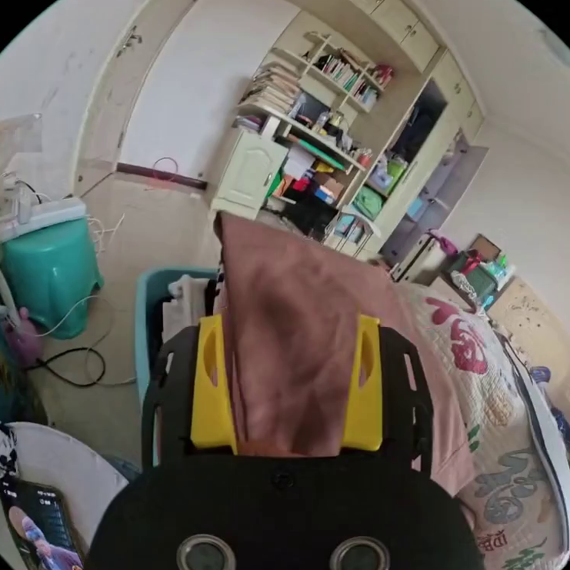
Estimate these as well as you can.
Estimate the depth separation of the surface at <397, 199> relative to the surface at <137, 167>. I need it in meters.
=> 0.53 m
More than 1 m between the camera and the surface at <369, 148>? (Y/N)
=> Y
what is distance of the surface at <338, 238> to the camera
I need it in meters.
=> 2.41 m
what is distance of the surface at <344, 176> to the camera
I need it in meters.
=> 2.15 m
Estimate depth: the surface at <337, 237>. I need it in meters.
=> 2.39 m
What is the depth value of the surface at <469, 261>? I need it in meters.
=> 1.88 m
